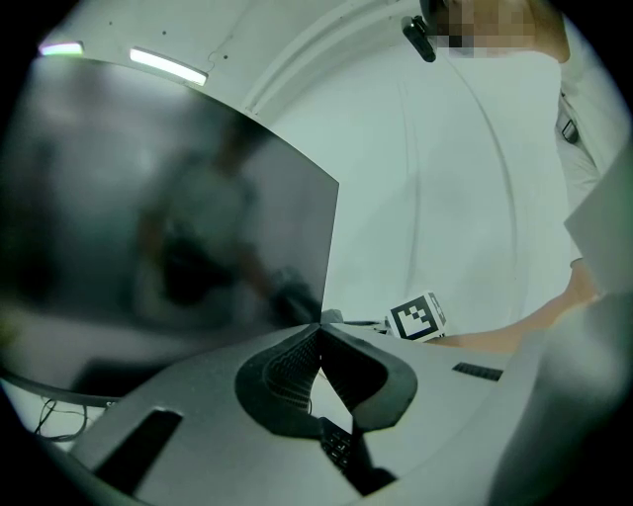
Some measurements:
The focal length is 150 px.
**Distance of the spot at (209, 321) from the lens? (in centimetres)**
Looks like 12.9 centimetres.

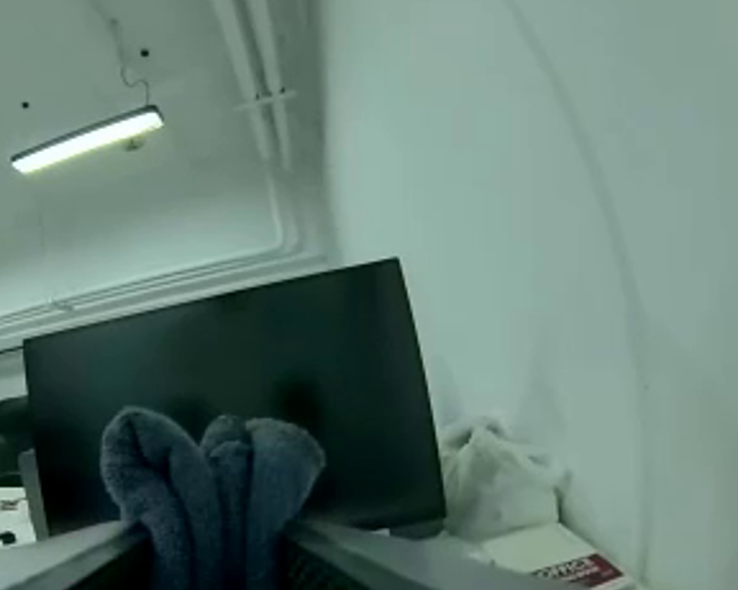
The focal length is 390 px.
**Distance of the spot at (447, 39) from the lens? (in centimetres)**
Looks like 80.8 centimetres.

